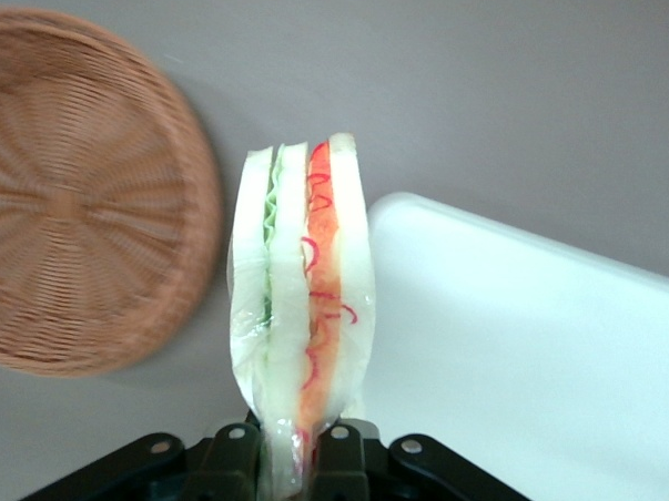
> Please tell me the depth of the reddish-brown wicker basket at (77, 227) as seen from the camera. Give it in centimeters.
38.5 cm
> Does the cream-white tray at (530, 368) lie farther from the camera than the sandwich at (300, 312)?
Yes
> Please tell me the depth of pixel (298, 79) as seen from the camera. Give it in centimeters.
37.4 cm
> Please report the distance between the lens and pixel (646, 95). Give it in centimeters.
36.2 cm
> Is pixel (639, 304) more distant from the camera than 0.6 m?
No
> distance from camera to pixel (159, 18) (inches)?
14.7 in
